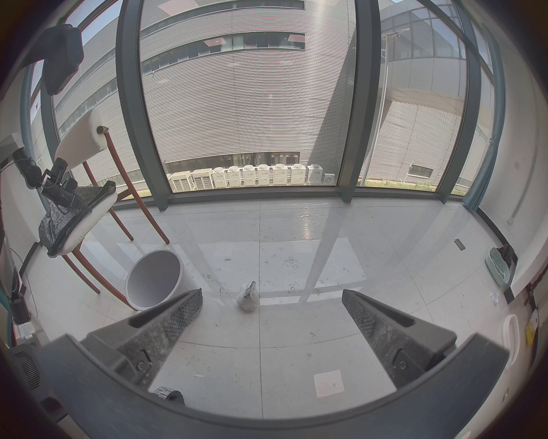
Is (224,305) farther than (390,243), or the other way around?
(390,243)

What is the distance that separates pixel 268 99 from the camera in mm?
751

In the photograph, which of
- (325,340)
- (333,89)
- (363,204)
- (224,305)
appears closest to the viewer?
(325,340)

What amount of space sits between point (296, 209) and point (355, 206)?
18.53 inches

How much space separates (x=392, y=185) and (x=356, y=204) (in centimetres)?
53.5

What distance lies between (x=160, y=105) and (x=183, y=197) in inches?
27.78

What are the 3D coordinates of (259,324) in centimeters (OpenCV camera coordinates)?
(-5.5, 39.3, 48.9)

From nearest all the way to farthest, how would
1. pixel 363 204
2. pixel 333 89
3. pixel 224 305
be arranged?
1. pixel 224 305
2. pixel 333 89
3. pixel 363 204

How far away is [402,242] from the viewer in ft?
2.466

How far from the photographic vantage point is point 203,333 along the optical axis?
0.447 metres

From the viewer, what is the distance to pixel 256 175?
1087 millimetres

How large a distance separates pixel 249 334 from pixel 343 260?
55.4cm

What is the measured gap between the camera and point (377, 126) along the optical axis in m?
0.824

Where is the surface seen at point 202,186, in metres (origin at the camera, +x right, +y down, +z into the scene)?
(-0.578, -0.278, 1.114)

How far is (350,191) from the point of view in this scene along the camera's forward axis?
3.327 ft

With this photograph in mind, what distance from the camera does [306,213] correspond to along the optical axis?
984 millimetres

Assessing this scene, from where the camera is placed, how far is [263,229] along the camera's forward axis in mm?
883

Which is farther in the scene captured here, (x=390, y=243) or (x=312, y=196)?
(x=312, y=196)

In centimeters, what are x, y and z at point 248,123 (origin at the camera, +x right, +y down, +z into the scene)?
(-16.2, -63.2, 84.0)

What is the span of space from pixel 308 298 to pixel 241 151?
97.2 cm

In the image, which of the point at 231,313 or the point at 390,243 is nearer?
the point at 231,313

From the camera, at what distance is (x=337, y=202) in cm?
108.6

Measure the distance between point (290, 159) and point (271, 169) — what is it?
0.523 ft
